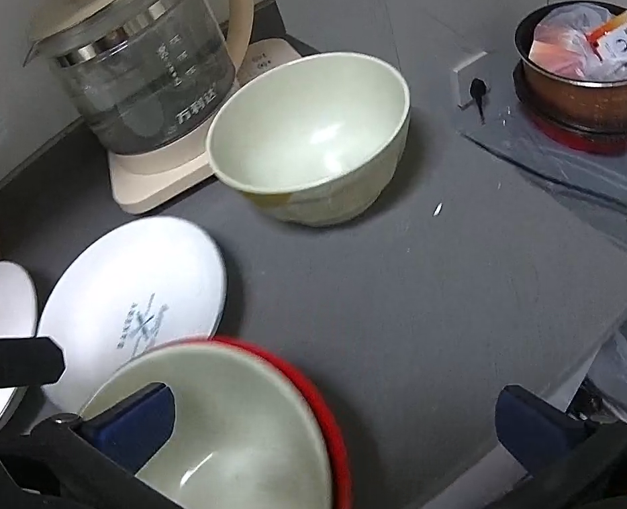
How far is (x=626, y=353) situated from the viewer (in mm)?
529

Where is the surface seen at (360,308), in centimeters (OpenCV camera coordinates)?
(3.1, 3.6, 33.4)

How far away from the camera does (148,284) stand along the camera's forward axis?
0.392 m

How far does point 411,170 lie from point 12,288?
0.383 metres

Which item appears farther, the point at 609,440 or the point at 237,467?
the point at 237,467

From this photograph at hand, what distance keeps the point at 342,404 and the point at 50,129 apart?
46.2 cm

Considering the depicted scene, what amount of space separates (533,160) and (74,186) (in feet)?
2.036

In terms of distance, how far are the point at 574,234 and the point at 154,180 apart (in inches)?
13.99

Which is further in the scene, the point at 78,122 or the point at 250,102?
the point at 78,122

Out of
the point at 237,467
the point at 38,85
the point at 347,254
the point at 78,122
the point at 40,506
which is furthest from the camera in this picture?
the point at 78,122

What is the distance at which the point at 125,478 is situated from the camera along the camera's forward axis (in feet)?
0.223

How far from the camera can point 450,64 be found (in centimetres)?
80.6

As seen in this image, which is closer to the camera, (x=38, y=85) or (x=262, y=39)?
(x=38, y=85)

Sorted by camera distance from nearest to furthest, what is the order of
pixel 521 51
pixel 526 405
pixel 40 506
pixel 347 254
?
pixel 40 506
pixel 526 405
pixel 347 254
pixel 521 51

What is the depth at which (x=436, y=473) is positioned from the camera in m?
0.259

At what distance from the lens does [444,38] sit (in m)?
0.760

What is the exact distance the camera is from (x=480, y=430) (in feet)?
0.868

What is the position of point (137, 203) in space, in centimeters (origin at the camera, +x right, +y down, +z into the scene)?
(-16.0, -4.7, 43.4)

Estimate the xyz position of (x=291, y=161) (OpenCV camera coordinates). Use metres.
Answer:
(-0.018, -0.078, 0.415)

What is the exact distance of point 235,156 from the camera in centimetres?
38.4

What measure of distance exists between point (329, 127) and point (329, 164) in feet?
0.104

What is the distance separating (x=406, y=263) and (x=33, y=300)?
31.2 centimetres

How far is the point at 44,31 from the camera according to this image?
1.065ft
